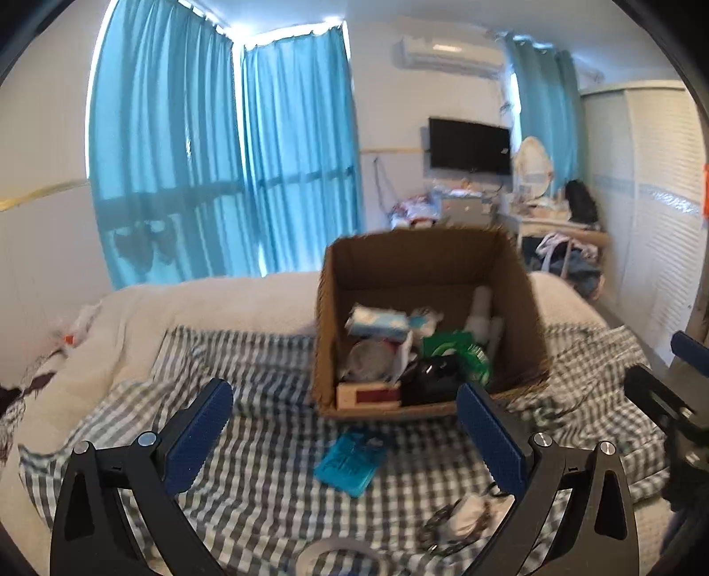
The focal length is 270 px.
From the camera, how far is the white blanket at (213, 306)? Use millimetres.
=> 558 mm
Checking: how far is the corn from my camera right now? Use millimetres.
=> No corn in view
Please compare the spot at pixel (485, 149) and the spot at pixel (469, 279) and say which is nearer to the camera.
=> The spot at pixel (469, 279)
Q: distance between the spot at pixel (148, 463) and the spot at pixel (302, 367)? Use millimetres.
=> 384 mm
